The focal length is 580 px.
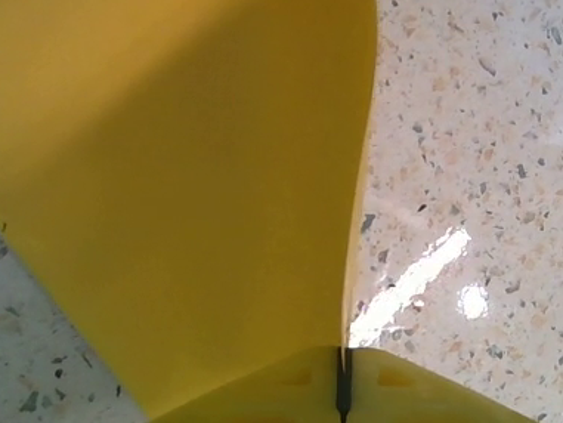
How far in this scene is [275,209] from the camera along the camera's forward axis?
0.131 m

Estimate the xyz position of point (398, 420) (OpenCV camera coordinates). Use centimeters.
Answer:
(1.4, 2.5, 6.9)

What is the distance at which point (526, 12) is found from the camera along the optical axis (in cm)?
15.1

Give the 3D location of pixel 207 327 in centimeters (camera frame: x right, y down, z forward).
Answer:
(-1.5, 2.5, 12.7)

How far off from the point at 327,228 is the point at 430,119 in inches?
1.58

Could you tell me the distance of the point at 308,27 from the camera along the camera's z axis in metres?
0.131

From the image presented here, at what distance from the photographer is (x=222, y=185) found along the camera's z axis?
0.127 metres

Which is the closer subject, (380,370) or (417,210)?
(380,370)

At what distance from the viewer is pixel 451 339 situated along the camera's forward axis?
5.77 inches

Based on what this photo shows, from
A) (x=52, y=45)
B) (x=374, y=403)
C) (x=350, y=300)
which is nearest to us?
(x=374, y=403)

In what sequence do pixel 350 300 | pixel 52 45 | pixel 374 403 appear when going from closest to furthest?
pixel 374 403, pixel 52 45, pixel 350 300

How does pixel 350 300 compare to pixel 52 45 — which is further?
pixel 350 300

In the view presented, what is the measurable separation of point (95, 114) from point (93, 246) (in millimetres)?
27

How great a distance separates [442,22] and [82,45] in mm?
88

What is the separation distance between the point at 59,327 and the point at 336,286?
0.192 ft

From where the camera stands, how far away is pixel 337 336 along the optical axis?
13.5cm

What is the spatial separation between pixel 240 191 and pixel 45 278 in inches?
1.66

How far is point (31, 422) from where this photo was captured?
0.120m

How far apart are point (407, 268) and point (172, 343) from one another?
2.29 inches

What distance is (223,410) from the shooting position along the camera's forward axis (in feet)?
0.237

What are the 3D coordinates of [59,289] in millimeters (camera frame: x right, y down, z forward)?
(-44, 15, 120)

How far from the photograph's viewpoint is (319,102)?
0.133 metres
